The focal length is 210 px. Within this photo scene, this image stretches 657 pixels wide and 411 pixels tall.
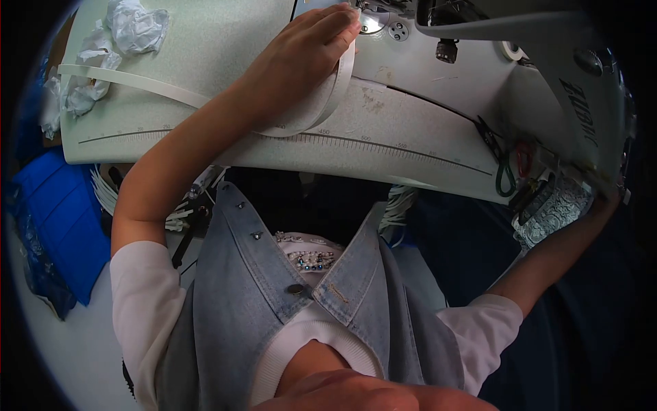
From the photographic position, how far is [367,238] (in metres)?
0.264

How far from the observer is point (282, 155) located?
9.38 inches

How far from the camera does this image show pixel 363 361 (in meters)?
0.160

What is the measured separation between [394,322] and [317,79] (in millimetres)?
248

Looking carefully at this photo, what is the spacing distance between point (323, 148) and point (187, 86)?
0.184 metres

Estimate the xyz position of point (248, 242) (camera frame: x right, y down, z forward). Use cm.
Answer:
(-9.7, 4.4, 24.3)

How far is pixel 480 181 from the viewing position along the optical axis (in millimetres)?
292

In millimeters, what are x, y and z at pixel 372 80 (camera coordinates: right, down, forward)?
(49, -138, 198)

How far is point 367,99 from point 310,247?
201 millimetres

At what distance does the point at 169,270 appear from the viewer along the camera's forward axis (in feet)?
0.545

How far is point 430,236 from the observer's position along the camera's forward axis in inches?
35.45

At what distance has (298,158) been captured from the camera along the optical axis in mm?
242

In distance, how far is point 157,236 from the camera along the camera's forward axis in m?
0.207

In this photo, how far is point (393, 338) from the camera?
0.179 m

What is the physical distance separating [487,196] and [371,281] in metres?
0.289

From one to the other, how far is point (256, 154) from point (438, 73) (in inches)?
9.56

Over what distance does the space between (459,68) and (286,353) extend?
0.382 meters

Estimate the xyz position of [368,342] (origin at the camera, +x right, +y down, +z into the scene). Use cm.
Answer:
(3.9, 12.9, 16.8)
